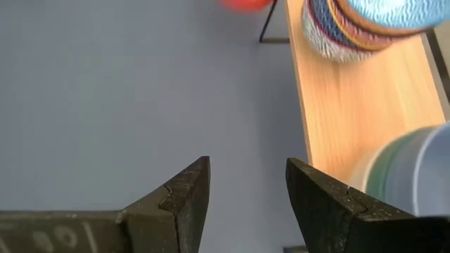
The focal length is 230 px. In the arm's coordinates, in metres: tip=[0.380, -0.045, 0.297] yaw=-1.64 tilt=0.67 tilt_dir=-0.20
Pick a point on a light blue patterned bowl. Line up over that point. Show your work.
Light blue patterned bowl: at (402, 14)
Where the gripper would land: (215, 189)
Gap right in the picture: about 0.154 m
Gap up in the picture: about 0.147 m
Picture right, in the arm's axes = (cos(yaw), sin(yaw)) = (cos(-1.64), sin(-1.64)) = (-0.069, -0.998)
Picture up, in the arm's axes = (-sin(yaw), cos(yaw)) = (0.998, -0.069)
Move = gap right * picture right + gap up * picture up = 0.154 * (-0.069, -0.998) + 0.147 * (0.998, -0.069) = (0.136, -0.164) m
New position = tip + move = (0.380, -0.045) + (0.136, -0.164) = (0.516, -0.209) m
Length of the move = sqrt(0.136^2 + (-0.164)^2) = 0.213 m
Lined up before moving (within 0.02 m)? 0.213 >= 0.02, so no
